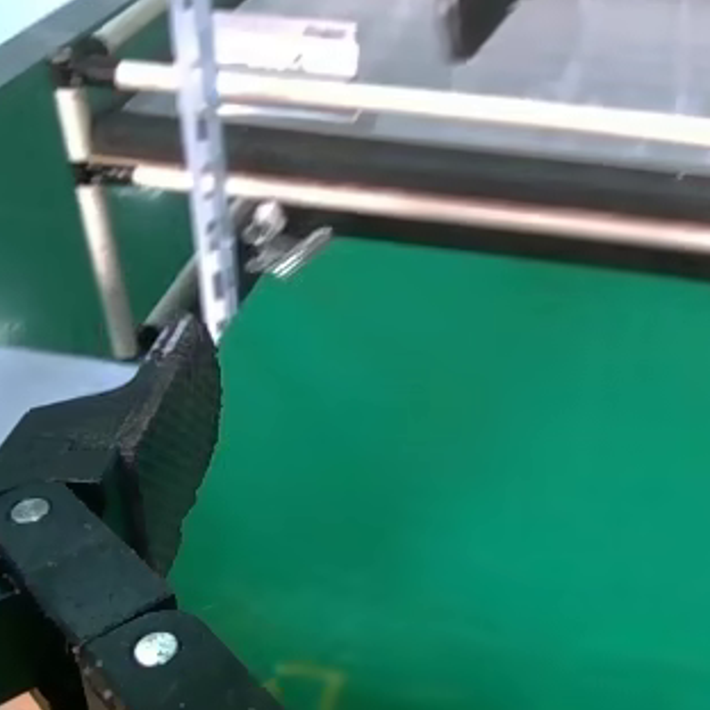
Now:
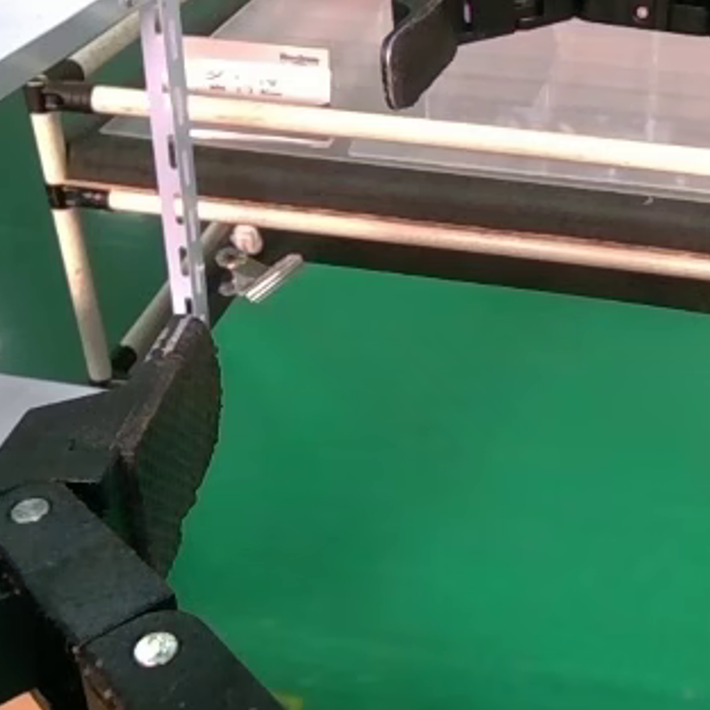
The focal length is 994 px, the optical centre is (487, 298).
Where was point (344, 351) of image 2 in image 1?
[374, 326]
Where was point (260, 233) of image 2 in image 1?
[284, 211]
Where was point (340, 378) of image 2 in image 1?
[370, 353]
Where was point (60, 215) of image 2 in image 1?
[84, 191]
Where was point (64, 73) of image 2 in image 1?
[89, 48]
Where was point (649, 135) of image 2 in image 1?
[679, 109]
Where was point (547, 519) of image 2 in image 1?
[582, 496]
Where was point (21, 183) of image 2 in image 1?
[44, 160]
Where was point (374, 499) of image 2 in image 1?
[407, 474]
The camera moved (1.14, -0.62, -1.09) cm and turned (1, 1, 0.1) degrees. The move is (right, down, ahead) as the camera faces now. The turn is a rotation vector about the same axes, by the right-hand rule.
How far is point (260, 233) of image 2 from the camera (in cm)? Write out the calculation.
Same point in image 1: (284, 211)
Lens distortion: small
With the camera's turn undone = (284, 211) rotated by (-1, -1, -0.1) degrees = (266, 229)
Disparity in x = 266 - 260 = 6 px, too small to triangulate
Depth by eye ≈ 112.4 cm
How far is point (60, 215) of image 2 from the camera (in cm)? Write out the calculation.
Same point in image 1: (84, 191)
Lens distortion: small
With the camera's turn undone = (84, 191) rotated by (-1, -1, -0.1) degrees = (64, 209)
Disparity in y = 209 - 215 = -6 px, too small to triangulate
Depth by eye ≈ 116.3 cm
